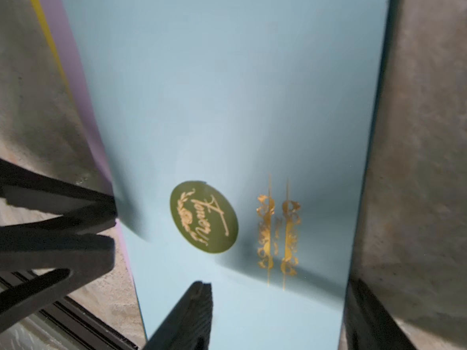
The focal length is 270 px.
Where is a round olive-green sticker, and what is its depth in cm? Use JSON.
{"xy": [203, 213], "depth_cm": 11.1}
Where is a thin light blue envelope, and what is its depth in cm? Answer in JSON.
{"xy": [227, 7], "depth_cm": 7.7}
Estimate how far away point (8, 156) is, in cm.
15.4
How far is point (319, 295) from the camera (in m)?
0.105
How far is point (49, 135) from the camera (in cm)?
13.2
